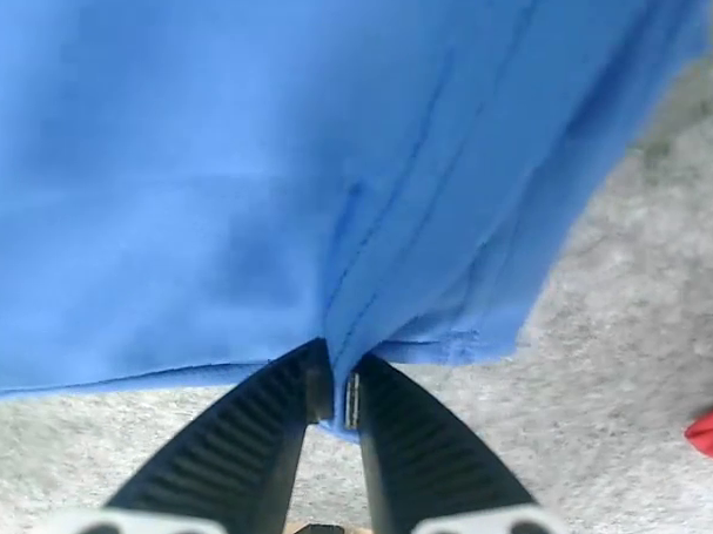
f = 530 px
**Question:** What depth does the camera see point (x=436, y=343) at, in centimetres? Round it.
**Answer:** roughly 14 centimetres

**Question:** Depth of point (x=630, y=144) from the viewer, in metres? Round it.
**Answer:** roughly 0.10 metres

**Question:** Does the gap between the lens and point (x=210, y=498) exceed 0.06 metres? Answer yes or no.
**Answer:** yes

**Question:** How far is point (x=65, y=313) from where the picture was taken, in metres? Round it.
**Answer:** roughly 0.14 metres

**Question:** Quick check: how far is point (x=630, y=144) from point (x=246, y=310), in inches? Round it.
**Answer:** roughly 4 inches

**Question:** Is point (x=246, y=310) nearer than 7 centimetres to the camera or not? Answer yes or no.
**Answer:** no

